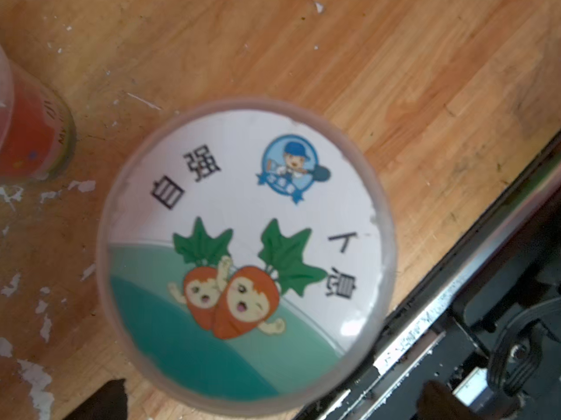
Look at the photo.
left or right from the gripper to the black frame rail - Right
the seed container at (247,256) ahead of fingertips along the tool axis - 0.2 in
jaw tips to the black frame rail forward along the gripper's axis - 3.3 in
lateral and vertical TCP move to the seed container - Left: 0.2 in / up: 1.8 in
